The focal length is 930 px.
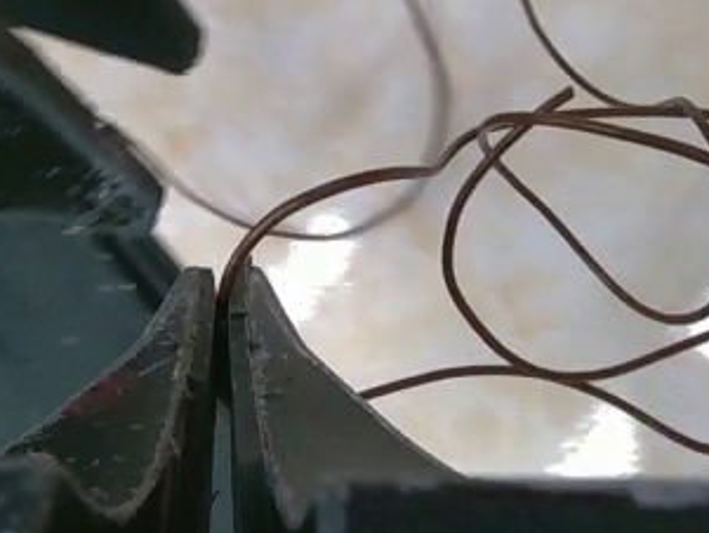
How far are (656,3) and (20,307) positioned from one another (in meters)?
0.247

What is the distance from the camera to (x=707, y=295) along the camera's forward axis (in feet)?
0.783

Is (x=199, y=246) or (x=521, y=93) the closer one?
(x=521, y=93)

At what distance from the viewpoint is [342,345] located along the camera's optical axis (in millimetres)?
286

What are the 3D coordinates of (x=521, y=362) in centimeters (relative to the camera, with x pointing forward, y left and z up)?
(25.9, -4.4, -2.5)

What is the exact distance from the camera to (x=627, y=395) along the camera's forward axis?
24.6cm

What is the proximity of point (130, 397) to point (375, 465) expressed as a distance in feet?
0.091

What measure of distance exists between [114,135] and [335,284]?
0.122m

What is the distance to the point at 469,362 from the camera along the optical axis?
0.266m

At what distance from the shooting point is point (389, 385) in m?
0.277

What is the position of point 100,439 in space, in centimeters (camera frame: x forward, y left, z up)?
(8.0, 2.2, -1.5)

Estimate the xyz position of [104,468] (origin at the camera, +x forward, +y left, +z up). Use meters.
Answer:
(0.073, 0.020, -0.016)

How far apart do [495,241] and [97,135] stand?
0.128 meters

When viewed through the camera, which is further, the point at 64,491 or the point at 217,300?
the point at 217,300

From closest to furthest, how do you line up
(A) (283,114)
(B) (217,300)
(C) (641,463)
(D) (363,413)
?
(D) (363,413)
(B) (217,300)
(C) (641,463)
(A) (283,114)

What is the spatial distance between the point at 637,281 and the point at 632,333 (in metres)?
0.013

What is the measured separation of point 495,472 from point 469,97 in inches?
4.13

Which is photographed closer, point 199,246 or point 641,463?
point 641,463

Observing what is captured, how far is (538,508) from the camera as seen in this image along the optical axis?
0.116 feet

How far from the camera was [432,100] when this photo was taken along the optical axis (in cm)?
27.8

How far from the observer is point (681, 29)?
0.806 feet

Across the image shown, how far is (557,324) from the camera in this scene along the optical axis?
0.838 feet

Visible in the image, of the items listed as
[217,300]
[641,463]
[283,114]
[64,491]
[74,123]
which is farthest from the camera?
[283,114]
